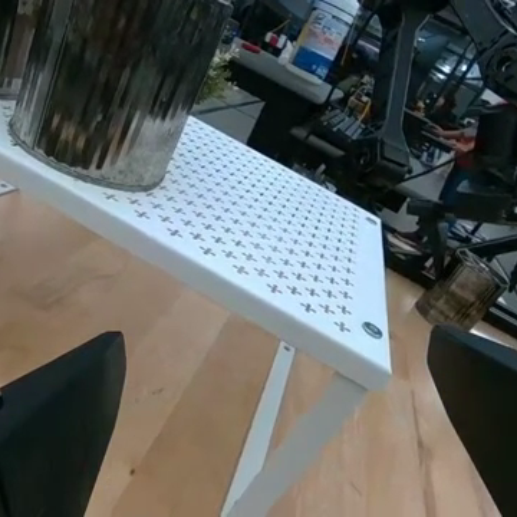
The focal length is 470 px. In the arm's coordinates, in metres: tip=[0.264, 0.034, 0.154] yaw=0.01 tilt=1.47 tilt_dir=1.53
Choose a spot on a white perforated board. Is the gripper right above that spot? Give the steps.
White perforated board: pixel (247, 231)
Where the gripper would land: below the image
Offset right in the image ≈ 0.008 m
Offset up in the image ≈ 0.127 m
Image right, in the arm's axes = (cos(yaw), sin(yaw)) = (cos(0.01), sin(0.01)) = (1.000, 0.010)
Image up, in the arm's axes = (-sin(yaw), cos(yaw)) = (-0.010, 1.000)
Move = offset right * image right + offset up * image up = 0.008 * (1.000, 0.010) + 0.127 * (-0.010, 1.000) = (0.007, 0.127) m
New position = tip + move = (0.264, 0.034) + (0.007, 0.127) = (0.271, 0.161) m
Length of the move = sqrt(0.007^2 + 0.127^2) = 0.127 m
Lined up (within 0.02 m)? 0.127 >= 0.02, so no
